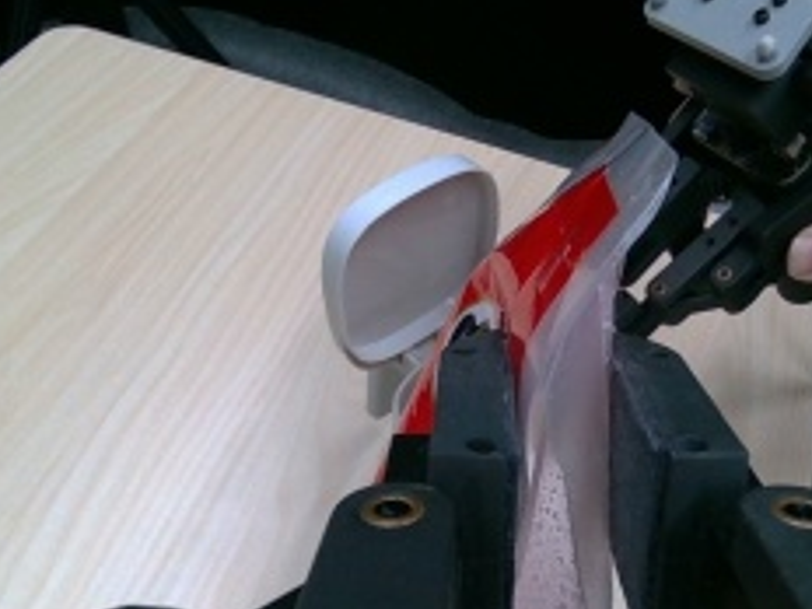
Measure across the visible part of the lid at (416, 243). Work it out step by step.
Physical span ≈ 7.6 cm
Opposite edges: (334, 326), (485, 175)
Span in pixels = √((485 − 334)² + (326 − 175)²) = 214 px
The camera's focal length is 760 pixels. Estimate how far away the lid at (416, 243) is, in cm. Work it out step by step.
Depth = focal length × physical span ÷ span in pixels = 760 × 7.6 ÷ 214 = 27.0 cm
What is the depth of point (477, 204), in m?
0.285
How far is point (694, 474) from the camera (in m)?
0.082
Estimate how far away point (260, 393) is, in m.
0.409
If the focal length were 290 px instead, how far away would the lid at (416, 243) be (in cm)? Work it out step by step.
Depth = focal length × physical span ÷ span in pixels = 290 × 7.6 ÷ 214 = 10.3 cm
